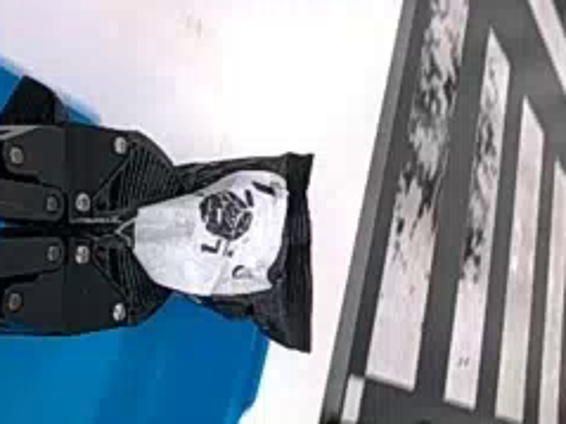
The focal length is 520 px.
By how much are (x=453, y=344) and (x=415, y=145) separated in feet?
3.377

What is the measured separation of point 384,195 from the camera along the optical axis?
209.6cm

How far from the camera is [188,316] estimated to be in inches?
15.16

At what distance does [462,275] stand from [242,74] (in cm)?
243.7

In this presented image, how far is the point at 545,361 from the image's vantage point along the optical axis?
3722 mm

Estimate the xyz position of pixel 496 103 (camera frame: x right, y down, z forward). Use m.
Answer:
(1.370, -0.701, 3.179)

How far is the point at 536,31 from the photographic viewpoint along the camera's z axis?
3.972 meters

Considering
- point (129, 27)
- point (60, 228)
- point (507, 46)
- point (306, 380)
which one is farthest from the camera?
point (507, 46)

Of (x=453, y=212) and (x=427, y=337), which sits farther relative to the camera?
(x=453, y=212)

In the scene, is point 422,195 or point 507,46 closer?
point 422,195

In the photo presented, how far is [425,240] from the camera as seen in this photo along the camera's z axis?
7.702 feet

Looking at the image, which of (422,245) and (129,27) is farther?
(422,245)

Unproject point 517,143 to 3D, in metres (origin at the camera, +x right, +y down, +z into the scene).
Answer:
(1.646, -0.483, 3.449)

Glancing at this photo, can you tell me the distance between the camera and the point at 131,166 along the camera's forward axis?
0.195 metres

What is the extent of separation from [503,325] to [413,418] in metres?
1.240

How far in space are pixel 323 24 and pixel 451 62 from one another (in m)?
2.348

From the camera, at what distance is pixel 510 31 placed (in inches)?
136.66

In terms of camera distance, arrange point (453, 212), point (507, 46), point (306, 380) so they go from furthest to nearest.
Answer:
1. point (507, 46)
2. point (453, 212)
3. point (306, 380)

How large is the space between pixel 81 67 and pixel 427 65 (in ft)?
7.664

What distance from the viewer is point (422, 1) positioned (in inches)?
96.40

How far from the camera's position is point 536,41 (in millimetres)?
3958

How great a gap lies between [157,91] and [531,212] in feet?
12.377

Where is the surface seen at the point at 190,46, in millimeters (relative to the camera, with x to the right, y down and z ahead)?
(-72, -132, 423)
